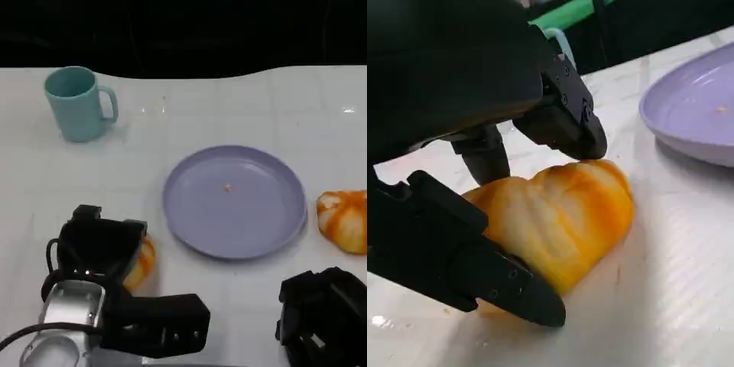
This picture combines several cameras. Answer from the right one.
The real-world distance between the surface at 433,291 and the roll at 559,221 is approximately 2 inches.
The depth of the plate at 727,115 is 8 inches.
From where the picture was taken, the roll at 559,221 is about 5 inches away.
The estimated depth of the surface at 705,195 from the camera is 6 inches.
